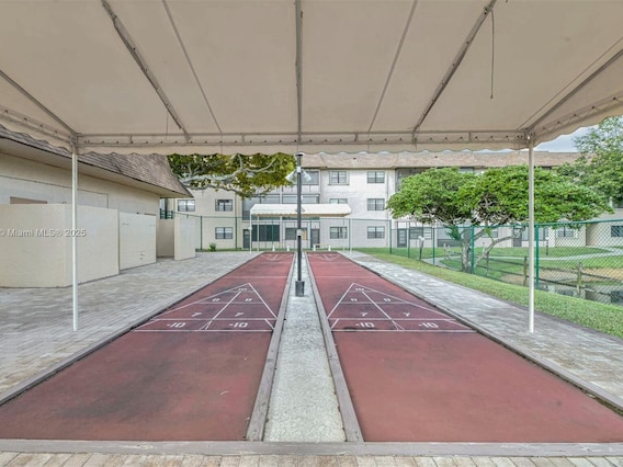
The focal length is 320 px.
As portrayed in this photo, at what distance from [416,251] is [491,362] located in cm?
2426

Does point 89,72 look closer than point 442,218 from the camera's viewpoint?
Yes

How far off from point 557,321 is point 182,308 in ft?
24.2

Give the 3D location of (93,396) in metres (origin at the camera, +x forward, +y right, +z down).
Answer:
(3.23, -2.25, 1.68)

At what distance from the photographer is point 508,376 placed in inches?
155

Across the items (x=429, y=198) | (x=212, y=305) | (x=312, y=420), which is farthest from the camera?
(x=429, y=198)

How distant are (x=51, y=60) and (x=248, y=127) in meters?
2.61

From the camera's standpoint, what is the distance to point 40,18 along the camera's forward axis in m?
2.97

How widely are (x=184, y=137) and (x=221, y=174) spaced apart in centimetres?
1546

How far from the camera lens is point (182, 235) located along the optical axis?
1867 centimetres

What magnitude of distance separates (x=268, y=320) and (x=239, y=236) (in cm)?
2707

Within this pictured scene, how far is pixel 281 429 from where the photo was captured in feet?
9.04

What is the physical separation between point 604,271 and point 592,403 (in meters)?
14.9

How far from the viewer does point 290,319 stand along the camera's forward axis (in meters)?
6.23

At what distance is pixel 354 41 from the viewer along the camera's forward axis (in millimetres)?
3458

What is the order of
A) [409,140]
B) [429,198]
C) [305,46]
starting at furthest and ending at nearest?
[429,198]
[409,140]
[305,46]

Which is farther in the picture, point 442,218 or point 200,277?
point 442,218

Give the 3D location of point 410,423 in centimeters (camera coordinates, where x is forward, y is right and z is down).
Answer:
(292, 87, 169)

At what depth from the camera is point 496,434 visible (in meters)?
2.80

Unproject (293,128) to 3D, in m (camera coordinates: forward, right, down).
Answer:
(5.32, -0.31, -1.72)

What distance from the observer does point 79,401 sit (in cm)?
313

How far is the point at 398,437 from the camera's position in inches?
107
